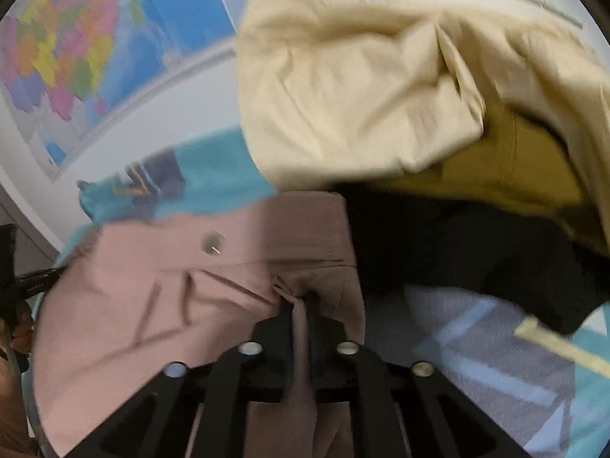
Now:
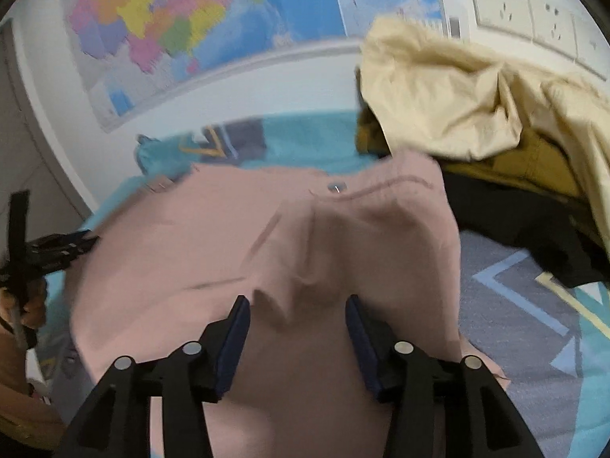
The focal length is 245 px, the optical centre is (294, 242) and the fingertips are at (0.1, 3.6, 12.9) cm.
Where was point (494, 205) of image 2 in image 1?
[453, 236]
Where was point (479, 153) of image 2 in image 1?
[416, 160]
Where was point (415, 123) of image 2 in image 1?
[317, 129]
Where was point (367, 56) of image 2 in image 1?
[245, 53]
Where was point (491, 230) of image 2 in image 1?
[448, 275]
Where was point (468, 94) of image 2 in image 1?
[393, 68]
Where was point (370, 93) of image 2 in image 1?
[253, 104]
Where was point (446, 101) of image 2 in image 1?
[360, 86]
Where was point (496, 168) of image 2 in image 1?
[449, 177]
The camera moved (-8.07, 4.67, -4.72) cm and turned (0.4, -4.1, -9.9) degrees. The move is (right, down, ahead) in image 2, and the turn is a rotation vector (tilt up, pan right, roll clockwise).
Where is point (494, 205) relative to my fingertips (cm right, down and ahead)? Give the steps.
In image 1: (453, 236)
Lens distortion: too large to triangulate
Depth ≈ 16.5 cm
Right of the camera ≈ 18.2 cm
Down from the camera ≈ -3.3 cm
Offset = (right, down, depth) - fingertips = (18.2, -3.3, 16.5) - (0.1, 3.6, 12.9) = (18.1, -6.9, 3.6) cm
Between the fingers? no
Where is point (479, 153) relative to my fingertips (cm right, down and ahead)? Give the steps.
In image 1: (416, 160)
Lens distortion: too large to triangulate
Depth ≈ 16.1 cm
Right of the camera ≈ 16.5 cm
Down from the camera ≈ -7.9 cm
Offset = (right, down, depth) - fingertips = (16.5, -7.9, 16.1) - (0.1, 3.6, 12.9) = (16.4, -11.5, 3.2) cm
Between the fingers? no
